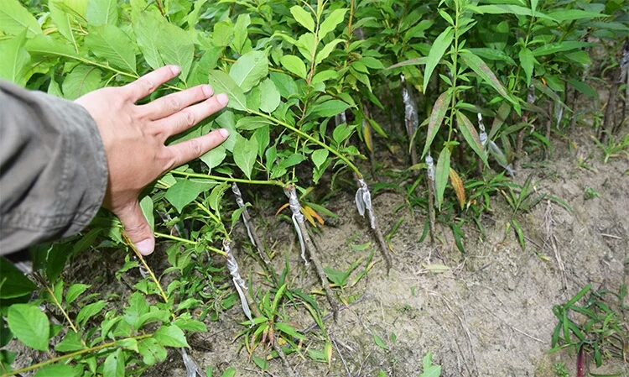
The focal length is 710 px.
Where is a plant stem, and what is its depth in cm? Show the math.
Location: (310, 139)
Endpoints: (246, 109), (361, 174)
Apparent size = sqrt((361 - 246)**2 + (174 - 109)**2) = 132 px
Real size ~ 17.5 cm
Depth = focal length * real size / apparent size = 710 * 17.5 / 132 = 94.1 cm
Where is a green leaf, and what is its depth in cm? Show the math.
Location: (437, 118)
Endpoints: (422, 157), (447, 91)
Apparent size = sqrt((447 - 422)**2 + (157 - 91)**2) = 71 px
Real size ~ 9.3 cm
Depth = focal length * real size / apparent size = 710 * 9.3 / 71 = 93.0 cm
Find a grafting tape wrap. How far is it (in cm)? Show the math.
Location: (236, 280)
Endpoints: (224, 239), (252, 326)
Apparent size = sqrt((252 - 224)**2 + (326 - 239)**2) = 91 px
Real size ~ 12.0 cm
Depth = focal length * real size / apparent size = 710 * 12.0 / 91 = 93.6 cm
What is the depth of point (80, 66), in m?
0.833
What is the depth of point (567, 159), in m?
1.262
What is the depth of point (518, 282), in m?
1.145
